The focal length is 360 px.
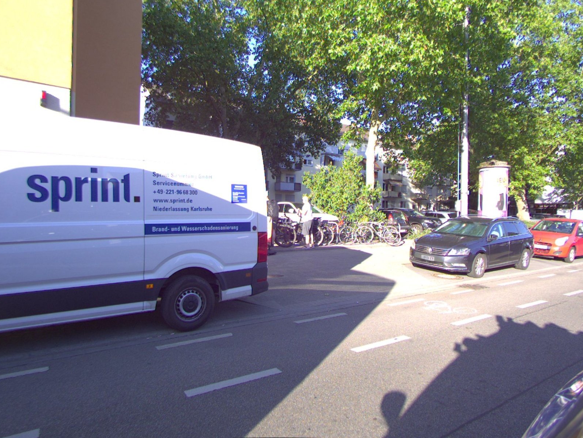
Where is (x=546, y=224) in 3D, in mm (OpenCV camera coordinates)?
(9890, 211, 14511)

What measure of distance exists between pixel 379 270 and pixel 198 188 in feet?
19.1

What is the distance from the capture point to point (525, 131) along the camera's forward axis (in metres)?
26.4

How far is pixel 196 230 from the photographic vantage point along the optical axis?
4654 mm

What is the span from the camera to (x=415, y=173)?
53.2m

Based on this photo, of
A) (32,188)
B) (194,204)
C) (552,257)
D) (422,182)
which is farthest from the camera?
(422,182)

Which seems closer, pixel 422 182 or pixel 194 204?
pixel 194 204

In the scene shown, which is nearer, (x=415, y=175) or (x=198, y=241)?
(x=198, y=241)

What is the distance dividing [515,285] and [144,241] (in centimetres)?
795

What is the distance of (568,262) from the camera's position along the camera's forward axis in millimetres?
12523

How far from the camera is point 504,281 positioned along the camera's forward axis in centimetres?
876

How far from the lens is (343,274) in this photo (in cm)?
849

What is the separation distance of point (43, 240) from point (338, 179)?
47.7 feet

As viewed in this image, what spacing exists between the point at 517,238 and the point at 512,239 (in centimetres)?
24

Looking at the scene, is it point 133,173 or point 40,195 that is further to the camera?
point 133,173

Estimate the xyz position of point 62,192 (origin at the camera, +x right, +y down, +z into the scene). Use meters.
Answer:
(-2.51, -0.28, 3.85)

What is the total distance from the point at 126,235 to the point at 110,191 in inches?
20.5

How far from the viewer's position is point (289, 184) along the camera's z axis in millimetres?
47640

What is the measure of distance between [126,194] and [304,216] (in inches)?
322

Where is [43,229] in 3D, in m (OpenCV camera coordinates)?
(-2.64, 0.11, 3.74)

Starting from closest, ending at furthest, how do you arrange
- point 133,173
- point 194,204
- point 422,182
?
point 133,173
point 194,204
point 422,182

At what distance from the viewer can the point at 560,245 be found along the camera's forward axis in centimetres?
1271

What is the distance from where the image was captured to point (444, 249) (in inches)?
371
